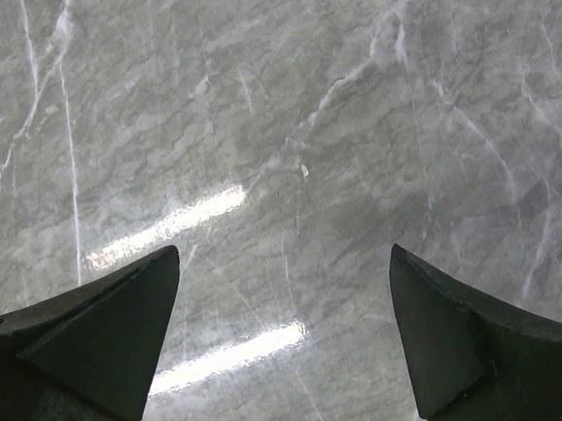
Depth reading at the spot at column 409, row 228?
223 mm

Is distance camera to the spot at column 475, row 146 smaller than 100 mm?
no

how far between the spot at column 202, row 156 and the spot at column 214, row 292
87 mm

